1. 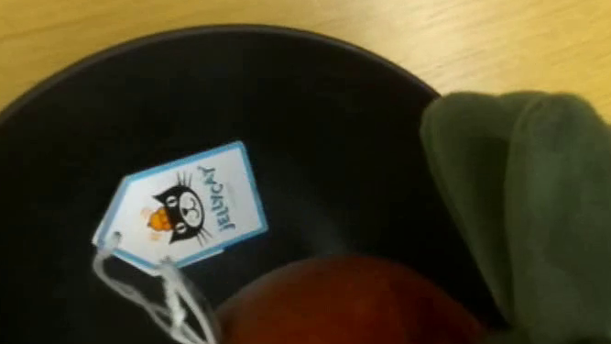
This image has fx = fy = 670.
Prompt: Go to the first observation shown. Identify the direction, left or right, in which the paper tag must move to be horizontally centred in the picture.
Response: right

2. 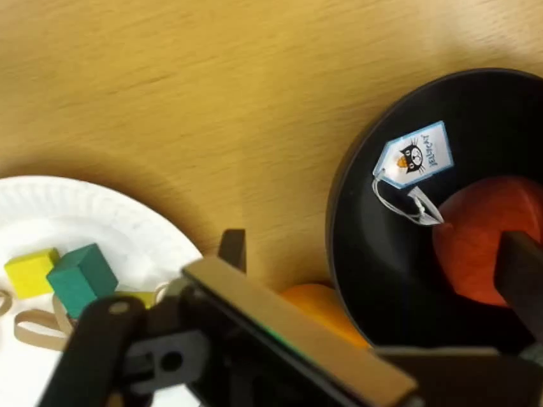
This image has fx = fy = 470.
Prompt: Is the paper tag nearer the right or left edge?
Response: right

